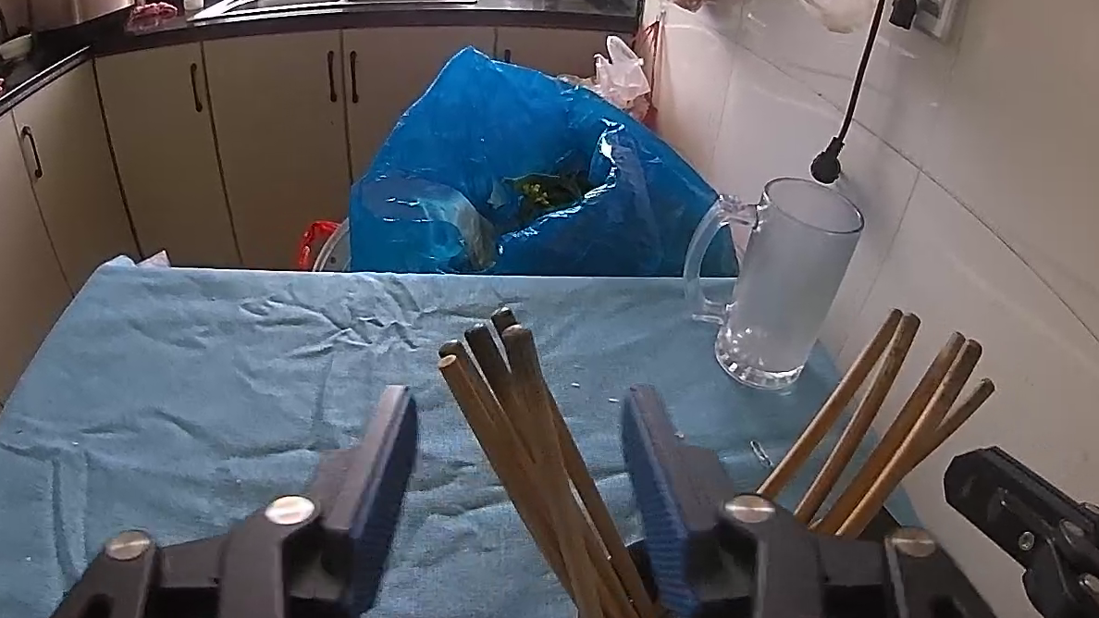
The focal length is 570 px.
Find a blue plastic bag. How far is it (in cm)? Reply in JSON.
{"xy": [498, 137], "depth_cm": 73.7}
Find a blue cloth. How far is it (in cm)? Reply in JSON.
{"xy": [179, 401], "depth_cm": 36.0}
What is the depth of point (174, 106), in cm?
126.3
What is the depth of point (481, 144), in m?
0.733
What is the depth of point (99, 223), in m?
1.261
